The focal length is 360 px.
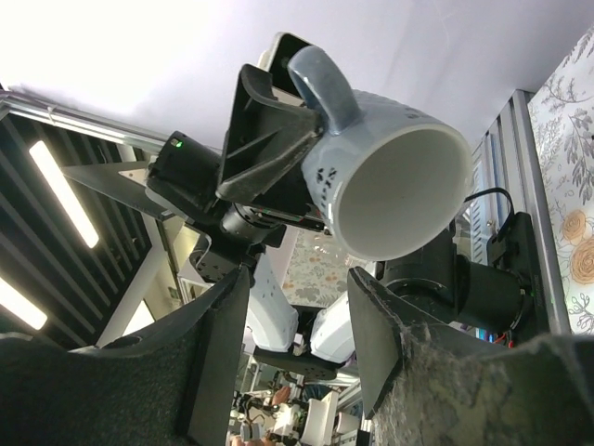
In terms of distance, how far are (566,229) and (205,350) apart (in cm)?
36.0

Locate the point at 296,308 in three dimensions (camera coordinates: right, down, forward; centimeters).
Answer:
(-0.6, 12.5, 55.9)

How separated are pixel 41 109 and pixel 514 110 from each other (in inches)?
33.83

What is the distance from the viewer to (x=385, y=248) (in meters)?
0.17

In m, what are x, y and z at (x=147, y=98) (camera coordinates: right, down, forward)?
(-0.283, -0.239, 0.667)

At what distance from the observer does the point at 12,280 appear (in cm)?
246.3

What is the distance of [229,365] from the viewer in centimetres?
10.6

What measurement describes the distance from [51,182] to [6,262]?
595 millimetres

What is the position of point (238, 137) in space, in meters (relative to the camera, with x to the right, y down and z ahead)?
(-0.039, -0.057, 0.229)

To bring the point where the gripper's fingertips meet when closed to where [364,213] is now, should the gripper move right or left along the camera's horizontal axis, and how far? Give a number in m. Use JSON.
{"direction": "right", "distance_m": 0.031}

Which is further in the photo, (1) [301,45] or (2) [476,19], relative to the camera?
(2) [476,19]

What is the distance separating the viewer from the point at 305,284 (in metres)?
2.19

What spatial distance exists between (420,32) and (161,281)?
13.228ft

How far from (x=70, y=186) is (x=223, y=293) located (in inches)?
122.81

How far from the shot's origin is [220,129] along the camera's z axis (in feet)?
2.25

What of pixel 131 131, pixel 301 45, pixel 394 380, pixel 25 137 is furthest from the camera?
pixel 25 137

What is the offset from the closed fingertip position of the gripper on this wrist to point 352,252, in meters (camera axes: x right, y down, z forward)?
(0.024, -0.007, 0.014)

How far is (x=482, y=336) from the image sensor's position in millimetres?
374

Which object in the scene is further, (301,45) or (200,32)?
(200,32)

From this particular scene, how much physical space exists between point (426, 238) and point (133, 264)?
13.652ft

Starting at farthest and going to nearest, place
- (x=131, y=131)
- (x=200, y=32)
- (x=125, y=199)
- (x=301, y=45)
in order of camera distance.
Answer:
(x=131, y=131) > (x=125, y=199) > (x=200, y=32) > (x=301, y=45)

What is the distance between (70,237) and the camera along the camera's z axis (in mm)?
2897

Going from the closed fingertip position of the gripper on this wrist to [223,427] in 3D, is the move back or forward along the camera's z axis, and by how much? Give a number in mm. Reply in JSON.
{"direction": "back", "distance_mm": 50}

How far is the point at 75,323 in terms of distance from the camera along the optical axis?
3.27m

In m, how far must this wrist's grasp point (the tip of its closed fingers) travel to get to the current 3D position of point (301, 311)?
0.42

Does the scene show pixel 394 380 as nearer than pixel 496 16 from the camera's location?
Yes

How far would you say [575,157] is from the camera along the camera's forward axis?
0.34 metres
